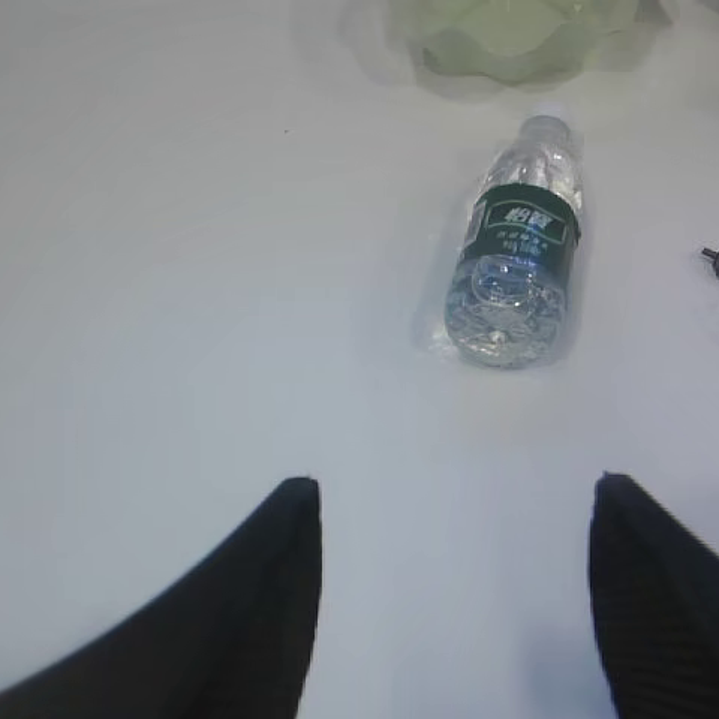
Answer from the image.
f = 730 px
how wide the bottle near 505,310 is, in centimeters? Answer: approx. 5.6 cm
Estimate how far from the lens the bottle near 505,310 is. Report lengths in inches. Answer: approx. 14.1 in
